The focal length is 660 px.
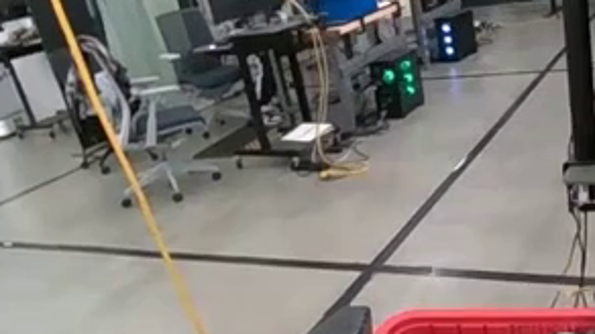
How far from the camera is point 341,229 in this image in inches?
141.84

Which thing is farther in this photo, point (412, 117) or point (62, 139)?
point (62, 139)

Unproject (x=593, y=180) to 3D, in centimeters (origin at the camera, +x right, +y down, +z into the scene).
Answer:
(56.4, 2.3, 118.2)

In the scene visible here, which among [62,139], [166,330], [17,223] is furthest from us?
[62,139]

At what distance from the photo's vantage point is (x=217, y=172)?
15.583ft

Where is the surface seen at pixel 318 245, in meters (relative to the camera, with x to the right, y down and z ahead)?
(0.120, 0.410, 3.477)

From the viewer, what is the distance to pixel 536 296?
2.531m

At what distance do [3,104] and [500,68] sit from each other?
4.683m

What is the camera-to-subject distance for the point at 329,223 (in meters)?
3.696

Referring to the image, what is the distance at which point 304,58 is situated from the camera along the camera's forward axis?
497.9cm

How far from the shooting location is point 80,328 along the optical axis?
322.1cm

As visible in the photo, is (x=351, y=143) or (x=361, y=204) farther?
(x=351, y=143)

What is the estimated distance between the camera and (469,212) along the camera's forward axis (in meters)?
3.413

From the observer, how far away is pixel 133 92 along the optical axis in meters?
4.911

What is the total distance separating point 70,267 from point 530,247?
8.226 ft

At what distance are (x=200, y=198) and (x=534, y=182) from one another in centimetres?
218.2

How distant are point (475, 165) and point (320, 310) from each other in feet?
5.243

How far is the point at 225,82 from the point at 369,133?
1148 mm

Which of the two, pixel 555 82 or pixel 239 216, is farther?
pixel 555 82

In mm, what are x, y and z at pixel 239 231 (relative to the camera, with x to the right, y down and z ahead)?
(-312, 370, 3891)

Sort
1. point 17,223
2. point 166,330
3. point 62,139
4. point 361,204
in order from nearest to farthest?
point 166,330 → point 361,204 → point 17,223 → point 62,139

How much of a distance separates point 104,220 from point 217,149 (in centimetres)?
111.1

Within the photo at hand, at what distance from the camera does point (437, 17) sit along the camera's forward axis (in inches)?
234.72
